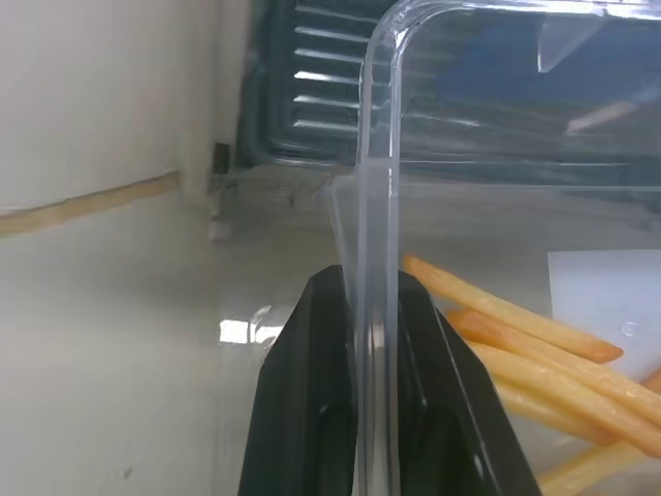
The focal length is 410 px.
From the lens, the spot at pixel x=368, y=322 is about 7.5 cm away.
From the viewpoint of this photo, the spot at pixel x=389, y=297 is 7.6 cm away.
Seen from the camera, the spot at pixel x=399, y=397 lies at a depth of 6.5 cm.
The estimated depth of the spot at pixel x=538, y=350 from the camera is 11.6 cm.
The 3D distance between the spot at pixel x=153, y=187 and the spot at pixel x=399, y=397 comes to 16.7 cm.
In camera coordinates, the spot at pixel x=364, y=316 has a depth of 7.5 cm.
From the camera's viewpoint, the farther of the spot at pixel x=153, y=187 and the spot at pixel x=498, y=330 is the spot at pixel x=153, y=187.
